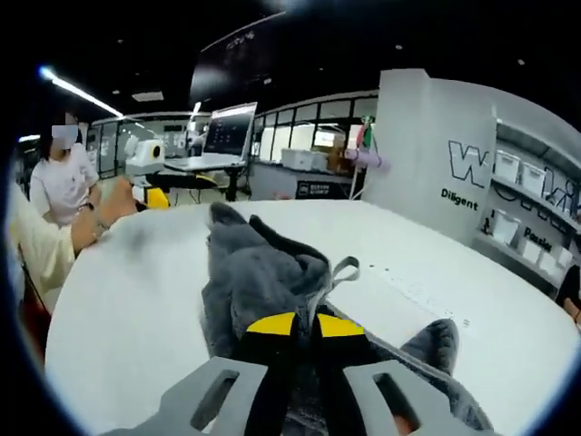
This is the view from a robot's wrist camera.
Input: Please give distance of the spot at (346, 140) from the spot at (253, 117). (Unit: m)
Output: The distance is about 3.600m.
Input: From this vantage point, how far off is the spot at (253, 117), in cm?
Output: It's about 62.5cm away.
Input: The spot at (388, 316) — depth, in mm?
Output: Around 235mm.
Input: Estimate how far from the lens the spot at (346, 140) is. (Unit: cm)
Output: 372.7cm, roughly.
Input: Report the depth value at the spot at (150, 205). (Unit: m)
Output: I'd say 0.227m.
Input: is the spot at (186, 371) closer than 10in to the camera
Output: Yes
